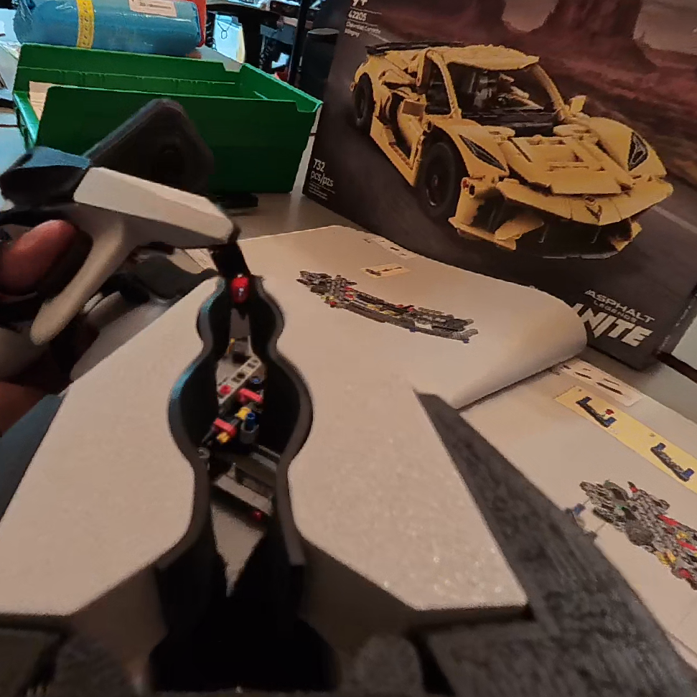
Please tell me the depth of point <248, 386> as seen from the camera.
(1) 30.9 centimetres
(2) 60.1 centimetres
1
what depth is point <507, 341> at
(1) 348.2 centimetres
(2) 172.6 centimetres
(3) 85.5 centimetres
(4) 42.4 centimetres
4
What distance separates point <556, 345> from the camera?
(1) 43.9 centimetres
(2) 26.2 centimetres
1
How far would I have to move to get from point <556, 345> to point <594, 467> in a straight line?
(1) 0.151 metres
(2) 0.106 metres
2
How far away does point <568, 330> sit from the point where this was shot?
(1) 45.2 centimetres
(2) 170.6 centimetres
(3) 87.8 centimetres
1
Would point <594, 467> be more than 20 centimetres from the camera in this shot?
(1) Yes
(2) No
1
